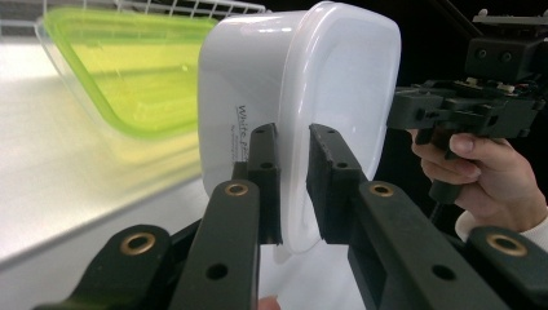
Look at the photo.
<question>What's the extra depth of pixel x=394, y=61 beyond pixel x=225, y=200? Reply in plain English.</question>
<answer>Pixel x=394, y=61 is farther by 11 cm.</answer>
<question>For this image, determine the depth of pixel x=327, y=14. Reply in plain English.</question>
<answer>Close to 11 cm.</answer>
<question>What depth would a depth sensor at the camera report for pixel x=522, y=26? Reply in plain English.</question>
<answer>21 cm, roughly.</answer>
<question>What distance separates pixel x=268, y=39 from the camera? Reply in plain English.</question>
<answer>Approximately 13 cm.</answer>
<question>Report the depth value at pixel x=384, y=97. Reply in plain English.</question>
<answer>Approximately 19 cm.</answer>
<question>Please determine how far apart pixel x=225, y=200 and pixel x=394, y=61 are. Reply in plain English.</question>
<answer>roughly 16 cm</answer>
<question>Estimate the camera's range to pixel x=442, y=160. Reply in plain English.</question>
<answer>24 cm, roughly.</answer>
